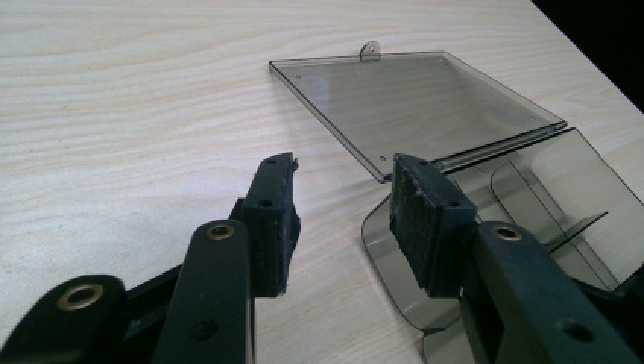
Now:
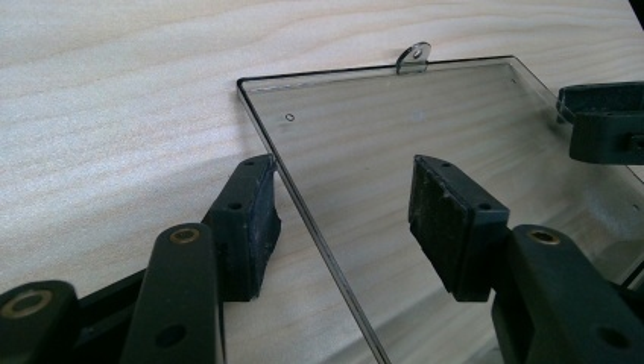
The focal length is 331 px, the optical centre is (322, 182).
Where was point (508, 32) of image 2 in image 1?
[440, 39]
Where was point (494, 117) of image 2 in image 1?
[434, 84]
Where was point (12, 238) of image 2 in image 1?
[177, 120]
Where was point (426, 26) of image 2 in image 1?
[378, 38]
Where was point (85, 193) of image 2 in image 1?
[203, 106]
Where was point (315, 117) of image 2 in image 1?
[313, 80]
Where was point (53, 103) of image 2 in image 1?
[186, 71]
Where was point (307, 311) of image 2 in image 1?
[318, 167]
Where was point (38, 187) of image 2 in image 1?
[184, 102]
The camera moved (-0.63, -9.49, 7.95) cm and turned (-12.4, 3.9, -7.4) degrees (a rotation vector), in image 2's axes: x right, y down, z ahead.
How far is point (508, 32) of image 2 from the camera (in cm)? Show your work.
Match in image 1: (440, 39)
Lens distortion: small
Corrected for the turn = (440, 39) rotated by (12.4, -3.9, 7.4) degrees = (452, -33)
Shift in y = -33 - 32 = -65 px
Pixels from centre = -33 - 182 = -215 px
Depth = (focal length * move down - pixels from centre * move ahead) / shift = (331 * (-9.49) - (-215) * 7.95) / (-65) = (-3141.19 - (-1709.25)) / (-65) = -1431.94 / (-65) = 22.0 cm
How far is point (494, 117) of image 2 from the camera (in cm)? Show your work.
Match in image 1: (434, 84)
Lens distortion: small
Corrected for the turn = (434, 84) rotated by (12.4, -3.9, 7.4) degrees = (435, 18)
Shift in y = 18 - 117 = -99 px
Pixels from centre = 18 - 182 = -164 px
Depth = (focal length * move down - pixels from centre * move ahead) / shift = (331 * (-9.49) - (-164) * 7.95) / (-99) = (-3141.19 - (-1303.8)) / (-99) = -1837.39 / (-99) = 18.6 cm
